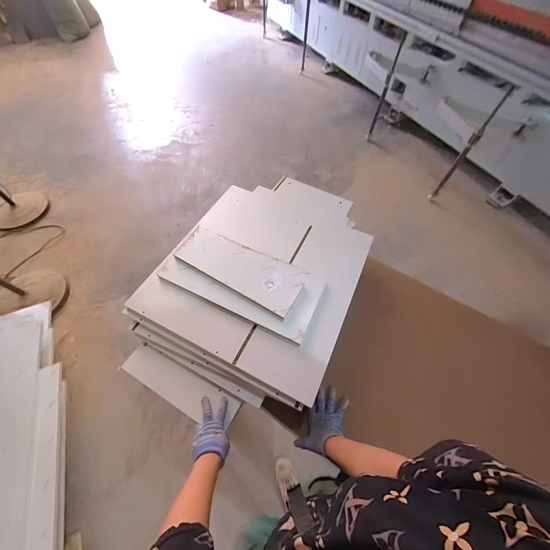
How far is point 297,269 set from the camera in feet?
2.34

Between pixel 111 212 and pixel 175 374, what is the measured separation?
156.1 cm

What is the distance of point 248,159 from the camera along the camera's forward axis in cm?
190.4

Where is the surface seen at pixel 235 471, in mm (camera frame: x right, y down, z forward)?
(-175, 871, 1070)

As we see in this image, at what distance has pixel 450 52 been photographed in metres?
1.46

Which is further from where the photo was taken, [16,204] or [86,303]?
[16,204]

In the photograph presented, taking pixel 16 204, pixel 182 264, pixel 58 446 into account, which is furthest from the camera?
pixel 16 204

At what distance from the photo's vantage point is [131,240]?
159.8 centimetres

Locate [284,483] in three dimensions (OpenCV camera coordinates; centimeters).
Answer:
(3.9, 88.6, 103.1)

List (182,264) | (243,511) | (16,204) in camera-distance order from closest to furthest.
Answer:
(182,264) < (243,511) < (16,204)

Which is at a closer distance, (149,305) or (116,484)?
(149,305)

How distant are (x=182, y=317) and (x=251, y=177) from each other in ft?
4.56

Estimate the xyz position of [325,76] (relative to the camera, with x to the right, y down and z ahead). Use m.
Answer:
(0.467, -1.855, 2.259)

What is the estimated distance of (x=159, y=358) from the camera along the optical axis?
0.66 m

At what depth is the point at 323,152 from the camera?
5.992 ft

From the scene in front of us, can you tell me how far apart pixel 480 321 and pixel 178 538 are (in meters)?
0.86

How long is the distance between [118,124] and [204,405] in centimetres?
264.9

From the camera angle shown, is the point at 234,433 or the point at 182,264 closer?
the point at 182,264

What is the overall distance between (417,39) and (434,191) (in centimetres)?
115.2

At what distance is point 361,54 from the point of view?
2004 mm

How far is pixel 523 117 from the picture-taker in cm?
108.3

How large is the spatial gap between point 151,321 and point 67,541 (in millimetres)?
1000

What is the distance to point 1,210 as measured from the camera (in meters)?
1.63
